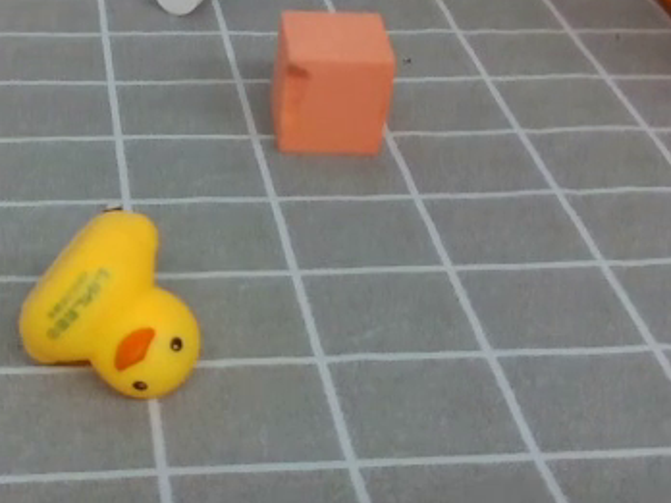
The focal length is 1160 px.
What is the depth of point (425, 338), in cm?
34.1
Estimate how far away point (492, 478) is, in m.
0.300
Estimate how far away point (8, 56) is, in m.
0.457
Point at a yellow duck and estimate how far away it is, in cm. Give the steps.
Position in the image: (108, 318)
Edge pixels: (53, 261), (194, 366)
Apparent size = √((194 − 53)² + (366 − 261)²) = 176 px
True size ≈ 4.6 cm
Depth = focal length × true size / apparent size = 1160 × 4.6 / 176 = 30.3 cm
